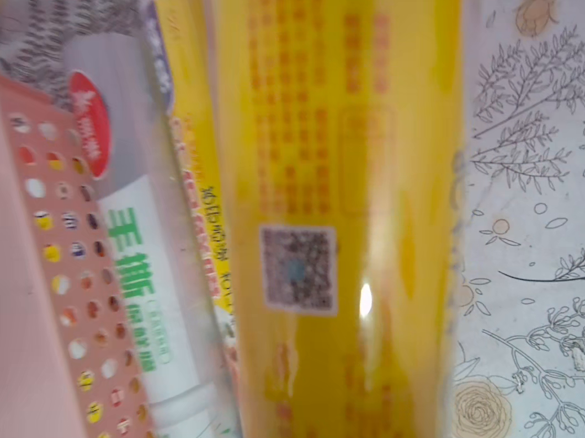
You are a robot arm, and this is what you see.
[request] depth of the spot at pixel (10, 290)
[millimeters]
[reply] 286 mm
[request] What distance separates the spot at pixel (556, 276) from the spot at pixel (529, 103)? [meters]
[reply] 0.090 m
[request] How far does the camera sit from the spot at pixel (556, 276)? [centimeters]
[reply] 18.7 cm
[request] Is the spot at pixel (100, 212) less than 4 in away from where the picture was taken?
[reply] no
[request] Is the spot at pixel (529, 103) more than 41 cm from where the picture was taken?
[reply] no
